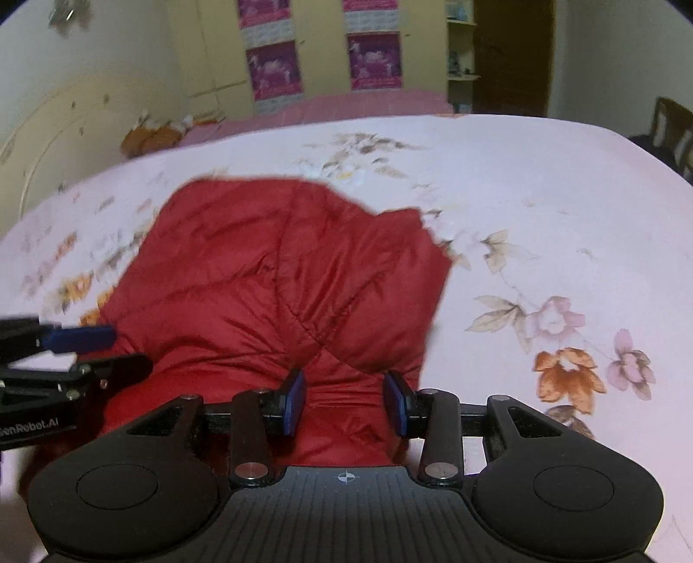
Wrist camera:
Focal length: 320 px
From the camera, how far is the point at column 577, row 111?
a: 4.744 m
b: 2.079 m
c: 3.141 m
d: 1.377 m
b: 2.079 m
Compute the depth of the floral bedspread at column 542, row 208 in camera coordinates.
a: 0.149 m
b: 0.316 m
b: 0.316 m
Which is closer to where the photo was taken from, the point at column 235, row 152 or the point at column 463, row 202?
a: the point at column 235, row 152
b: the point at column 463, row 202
b: the point at column 463, row 202
